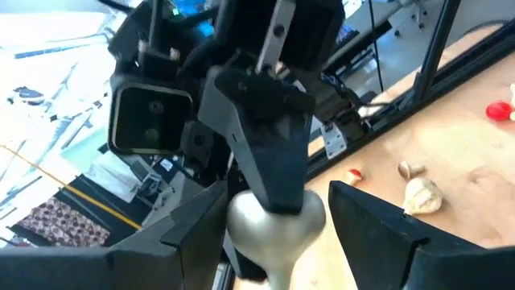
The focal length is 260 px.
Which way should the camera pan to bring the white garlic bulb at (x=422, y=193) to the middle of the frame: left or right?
right

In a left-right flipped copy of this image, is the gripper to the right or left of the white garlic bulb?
right

